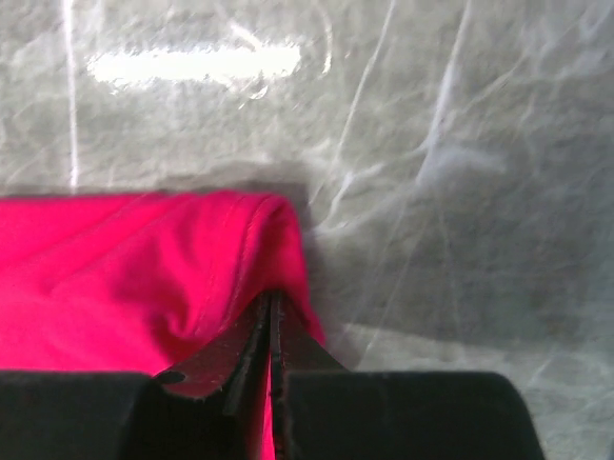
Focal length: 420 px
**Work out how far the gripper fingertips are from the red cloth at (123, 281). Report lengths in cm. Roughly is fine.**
About 6 cm

